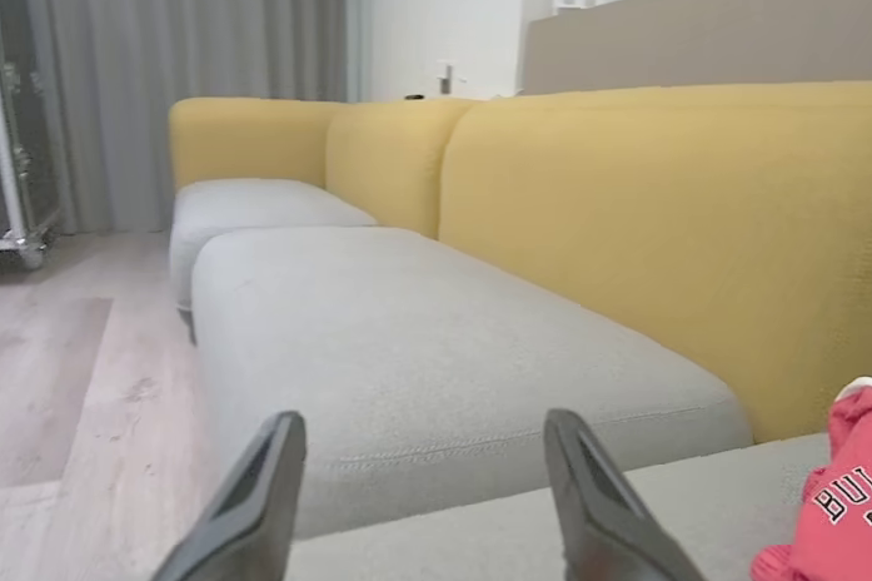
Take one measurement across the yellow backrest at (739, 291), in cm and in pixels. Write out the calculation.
Physical size ~ 41.9 cm
Endpoints: (734, 87), (743, 405)
Size in pixels = sqrt((743 - 734)**2 + (405 - 87)**2) = 318 px
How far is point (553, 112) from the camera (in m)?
1.14
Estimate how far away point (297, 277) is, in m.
0.95
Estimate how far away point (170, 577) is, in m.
0.07
